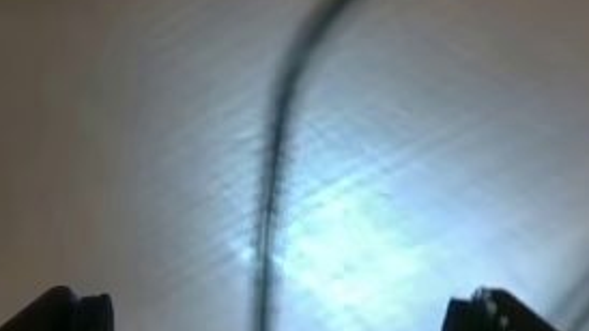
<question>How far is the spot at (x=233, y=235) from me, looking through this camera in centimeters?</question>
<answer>About 19.4 cm from the camera.</answer>
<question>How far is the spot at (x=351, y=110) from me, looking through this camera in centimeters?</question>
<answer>About 18.5 cm from the camera.</answer>
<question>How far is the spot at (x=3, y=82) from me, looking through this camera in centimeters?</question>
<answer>About 17.0 cm from the camera.</answer>
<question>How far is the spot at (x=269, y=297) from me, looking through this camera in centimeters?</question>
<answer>About 20.2 cm from the camera.</answer>
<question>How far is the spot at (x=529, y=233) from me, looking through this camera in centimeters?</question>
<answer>About 20.6 cm from the camera.</answer>
